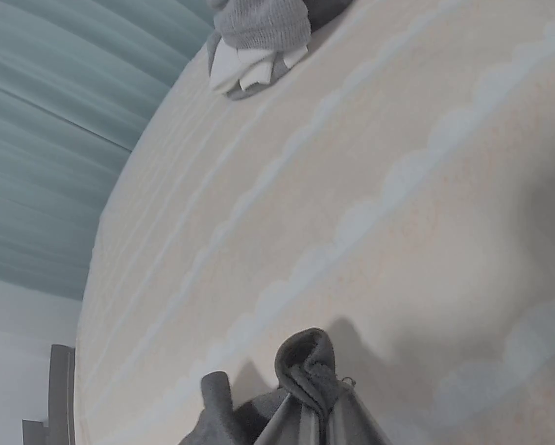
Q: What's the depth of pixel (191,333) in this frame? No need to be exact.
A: 17 cm
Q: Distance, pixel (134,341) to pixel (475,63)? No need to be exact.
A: 38 cm
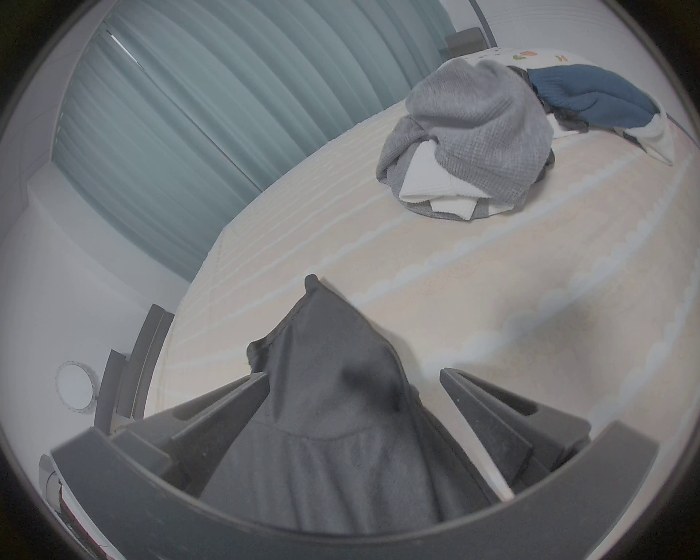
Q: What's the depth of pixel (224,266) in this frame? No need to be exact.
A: 54 cm
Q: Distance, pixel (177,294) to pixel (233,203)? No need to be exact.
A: 150 cm
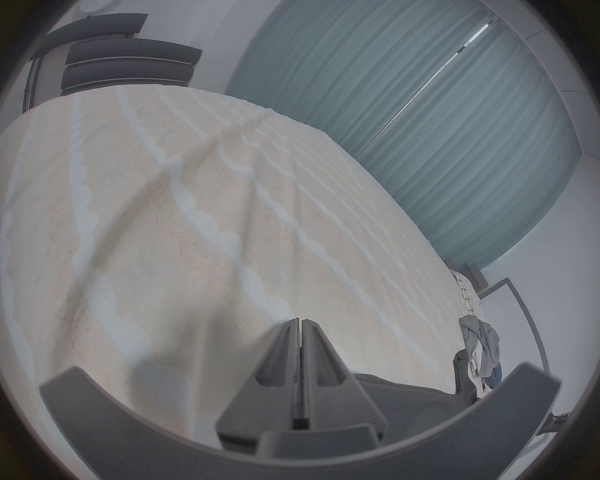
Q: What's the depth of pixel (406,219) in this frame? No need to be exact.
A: 76 cm
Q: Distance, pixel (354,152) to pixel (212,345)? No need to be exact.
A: 144 cm
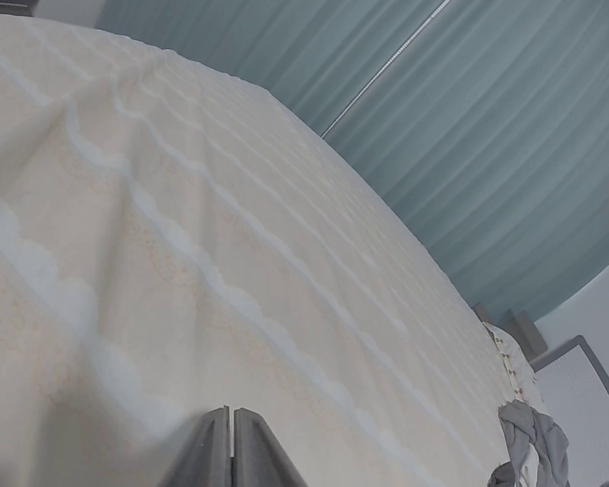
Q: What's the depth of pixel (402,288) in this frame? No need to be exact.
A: 42 cm
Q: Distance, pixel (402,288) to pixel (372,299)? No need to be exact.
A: 15 cm
